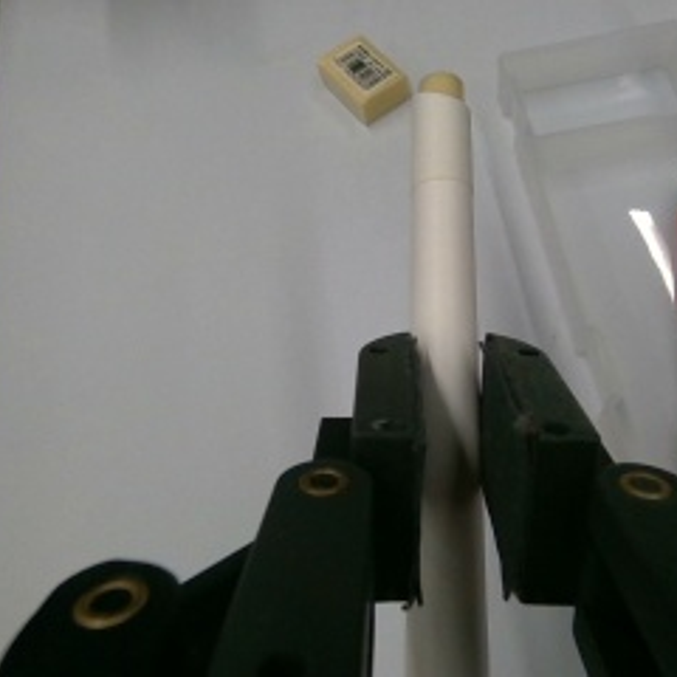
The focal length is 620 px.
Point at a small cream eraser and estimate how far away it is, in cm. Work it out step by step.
Pixel: (362, 77)
Edge pixels: (332, 47), (394, 109)
Size in the image = sqrt((394 - 332)^2 + (109 - 47)^2) = 88 px
True size: about 3.6 cm
Depth = focal length * true size / size in the image = 620 * 3.6 / 88 = 25.4 cm
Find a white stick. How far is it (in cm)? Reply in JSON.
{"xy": [447, 621], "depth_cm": 7.9}
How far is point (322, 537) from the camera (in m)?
0.058
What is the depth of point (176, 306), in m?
0.220
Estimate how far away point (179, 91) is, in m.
0.265
